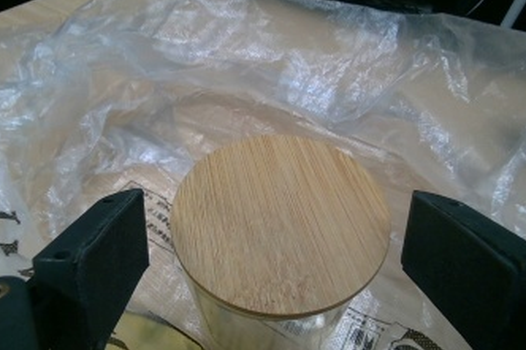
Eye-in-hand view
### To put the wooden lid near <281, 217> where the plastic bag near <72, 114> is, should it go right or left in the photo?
left

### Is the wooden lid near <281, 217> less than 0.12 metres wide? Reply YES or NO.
YES

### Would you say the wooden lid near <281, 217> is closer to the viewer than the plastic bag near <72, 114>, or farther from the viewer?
closer

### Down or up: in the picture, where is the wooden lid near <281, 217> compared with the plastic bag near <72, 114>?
down

